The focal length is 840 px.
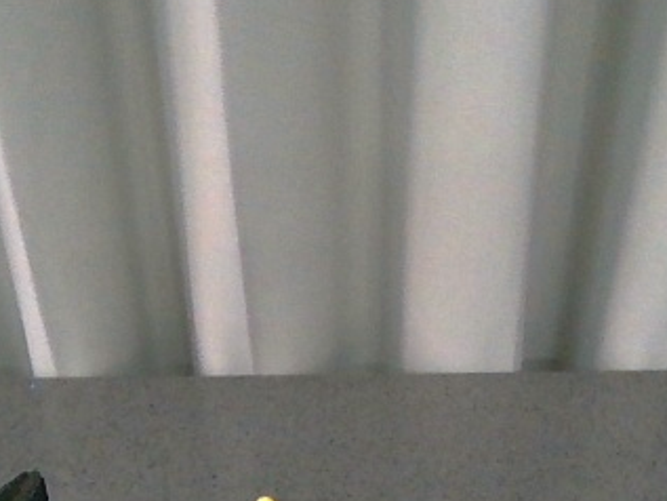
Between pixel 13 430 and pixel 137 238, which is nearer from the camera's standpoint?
pixel 13 430

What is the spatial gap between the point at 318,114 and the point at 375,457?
237 mm

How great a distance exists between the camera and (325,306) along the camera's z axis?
2.167 ft

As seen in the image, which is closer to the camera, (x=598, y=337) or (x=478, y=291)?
(x=478, y=291)

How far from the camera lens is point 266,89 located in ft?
1.828

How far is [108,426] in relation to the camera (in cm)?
59.5

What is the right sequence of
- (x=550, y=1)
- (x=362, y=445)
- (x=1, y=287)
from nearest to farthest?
(x=550, y=1)
(x=362, y=445)
(x=1, y=287)

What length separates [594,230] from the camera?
0.648 meters

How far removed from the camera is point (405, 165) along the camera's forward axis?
0.601 metres

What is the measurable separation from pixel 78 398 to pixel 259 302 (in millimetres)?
157

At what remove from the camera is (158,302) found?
67.1cm

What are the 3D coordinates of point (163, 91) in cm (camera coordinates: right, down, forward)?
(-11.5, -10.7, 57.4)

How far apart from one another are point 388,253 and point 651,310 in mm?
202

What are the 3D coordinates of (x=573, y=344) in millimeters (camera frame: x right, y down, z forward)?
(199, 78, 697)

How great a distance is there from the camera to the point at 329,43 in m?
0.568

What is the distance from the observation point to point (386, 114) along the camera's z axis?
59.9cm

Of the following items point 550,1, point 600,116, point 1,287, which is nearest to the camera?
point 550,1

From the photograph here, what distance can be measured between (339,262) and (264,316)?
72mm

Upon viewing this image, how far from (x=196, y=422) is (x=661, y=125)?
14.99 inches

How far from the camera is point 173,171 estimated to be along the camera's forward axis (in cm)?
60.0

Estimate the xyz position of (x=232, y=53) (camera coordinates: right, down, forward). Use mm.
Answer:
(-64, -123, 537)
